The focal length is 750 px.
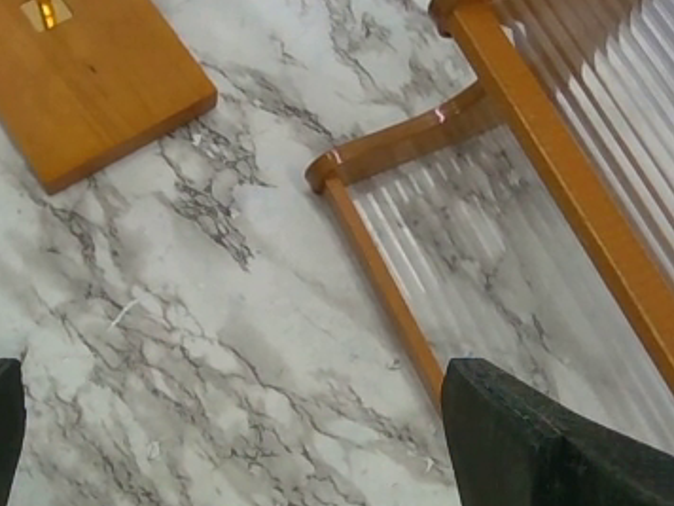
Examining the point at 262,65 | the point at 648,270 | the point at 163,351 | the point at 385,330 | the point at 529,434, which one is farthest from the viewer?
the point at 262,65

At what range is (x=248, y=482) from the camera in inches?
15.63

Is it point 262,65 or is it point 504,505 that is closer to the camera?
point 504,505

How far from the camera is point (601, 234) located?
0.308 m

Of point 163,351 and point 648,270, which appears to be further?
point 163,351

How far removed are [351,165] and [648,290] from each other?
0.644 feet

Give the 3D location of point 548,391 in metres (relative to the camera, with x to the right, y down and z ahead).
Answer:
(0.123, 0.081, 0.447)

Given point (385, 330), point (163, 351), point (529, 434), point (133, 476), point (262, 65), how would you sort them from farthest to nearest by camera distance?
point (262, 65), point (385, 330), point (163, 351), point (133, 476), point (529, 434)

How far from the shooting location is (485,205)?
19.05 inches

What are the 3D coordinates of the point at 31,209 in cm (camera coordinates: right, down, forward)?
(-18.2, -2.6, 43.0)

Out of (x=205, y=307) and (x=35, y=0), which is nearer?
(x=205, y=307)

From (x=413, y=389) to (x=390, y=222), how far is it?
10.4cm

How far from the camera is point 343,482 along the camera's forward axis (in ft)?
1.333

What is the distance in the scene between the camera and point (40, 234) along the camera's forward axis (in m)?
0.425

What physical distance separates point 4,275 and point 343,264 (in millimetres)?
199

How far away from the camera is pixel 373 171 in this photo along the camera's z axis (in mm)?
469

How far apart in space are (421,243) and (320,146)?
0.088 metres

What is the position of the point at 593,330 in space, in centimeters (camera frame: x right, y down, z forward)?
(15.5, 4.7, 46.6)

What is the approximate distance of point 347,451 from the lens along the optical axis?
41.3cm

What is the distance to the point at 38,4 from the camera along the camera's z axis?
45.0 centimetres

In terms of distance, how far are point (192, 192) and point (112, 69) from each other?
9.0 cm

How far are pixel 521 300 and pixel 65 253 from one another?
275 millimetres

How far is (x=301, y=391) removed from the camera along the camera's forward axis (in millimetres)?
420
